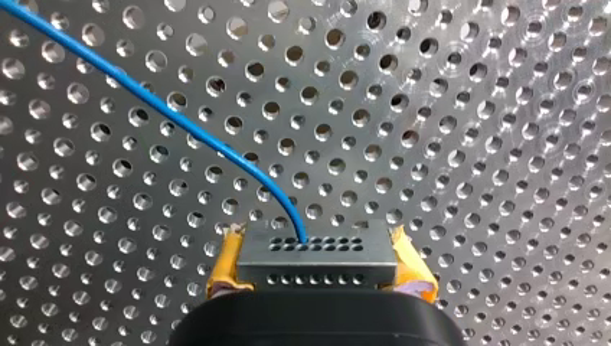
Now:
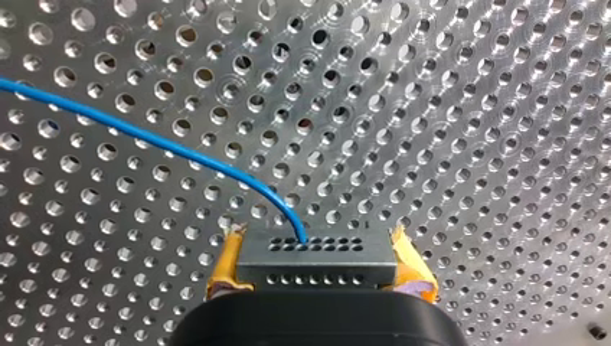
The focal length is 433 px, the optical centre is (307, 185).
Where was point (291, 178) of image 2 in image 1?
[503, 152]
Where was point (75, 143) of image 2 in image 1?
[293, 124]
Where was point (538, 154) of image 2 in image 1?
out of view
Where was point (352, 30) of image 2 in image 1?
out of view
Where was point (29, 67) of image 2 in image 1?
[261, 46]
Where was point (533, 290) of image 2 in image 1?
out of view
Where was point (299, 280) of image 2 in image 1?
moved
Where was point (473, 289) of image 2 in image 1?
out of view
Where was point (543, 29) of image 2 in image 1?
out of view
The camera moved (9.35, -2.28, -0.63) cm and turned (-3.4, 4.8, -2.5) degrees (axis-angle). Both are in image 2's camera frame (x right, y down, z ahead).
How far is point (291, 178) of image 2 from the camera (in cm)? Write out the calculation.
In image 1: (503, 152)
Lens distortion: small
Without the rotation = (503, 152) rotated by (3.4, -4.8, 2.5) degrees = (464, 135)
Parallax in x = 464 - 291 = 173 px
Pixels from centre = 464 - 307 = 157 px
Depth = (focal length * move right - pixels from centre * move ahead) / parallax = (433 * 9.35 - 157 * (-0.63)) / 173 = (4048.55 - (-98.91)) / 173 = 4147.46 / 173 = 24.0 cm
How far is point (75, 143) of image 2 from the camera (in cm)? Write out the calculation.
In image 1: (293, 124)
Lens distortion: small
Without the rotation = (293, 124) rotated by (3.4, -4.8, 2.5) degrees = (259, 96)
Parallax in x = 259 - 75 = 184 px
Pixels from centre = 259 - 307 = -48 px
Depth = (focal length * move right - pixels from centre * move ahead) / parallax = (433 * 9.35 - (-48) * (-0.63)) / 184 = (4048.55 - 30.24) / 184 = 4018.31 / 184 = 21.8 cm
